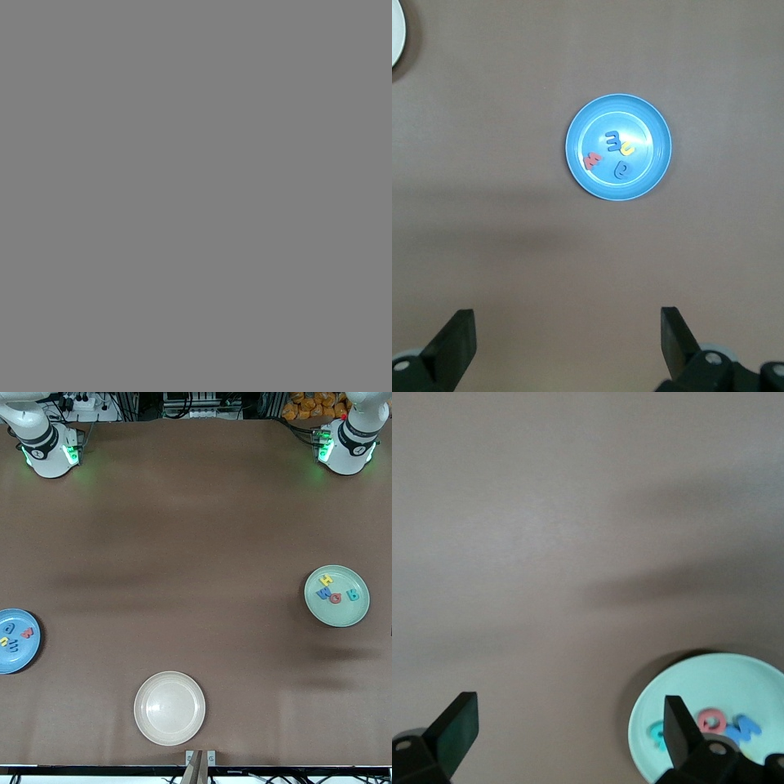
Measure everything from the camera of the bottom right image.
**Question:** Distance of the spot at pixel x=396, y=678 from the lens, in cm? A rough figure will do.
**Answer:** That's 41 cm.

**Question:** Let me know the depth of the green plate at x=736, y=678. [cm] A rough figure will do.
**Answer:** 37 cm or so.

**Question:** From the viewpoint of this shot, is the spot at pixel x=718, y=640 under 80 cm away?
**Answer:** Yes.

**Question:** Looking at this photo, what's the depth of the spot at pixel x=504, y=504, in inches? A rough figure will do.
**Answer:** About 14 in from the camera.

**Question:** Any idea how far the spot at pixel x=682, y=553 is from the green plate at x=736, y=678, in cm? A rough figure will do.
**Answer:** 16 cm or so.

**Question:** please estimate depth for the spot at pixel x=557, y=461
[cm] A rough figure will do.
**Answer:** Around 34 cm.

